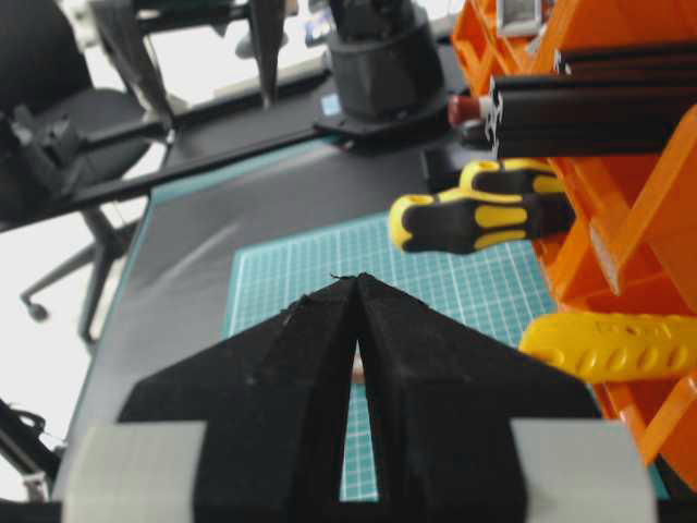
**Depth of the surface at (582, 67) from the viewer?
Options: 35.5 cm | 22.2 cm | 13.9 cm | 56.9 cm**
22.2 cm

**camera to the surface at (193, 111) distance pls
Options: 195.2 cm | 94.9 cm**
94.9 cm

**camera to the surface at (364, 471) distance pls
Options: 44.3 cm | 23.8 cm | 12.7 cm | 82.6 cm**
44.3 cm

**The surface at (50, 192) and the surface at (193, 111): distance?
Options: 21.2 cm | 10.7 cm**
21.2 cm

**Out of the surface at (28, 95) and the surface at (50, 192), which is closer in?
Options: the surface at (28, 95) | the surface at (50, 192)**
the surface at (50, 192)

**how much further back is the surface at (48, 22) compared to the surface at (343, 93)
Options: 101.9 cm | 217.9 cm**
101.9 cm

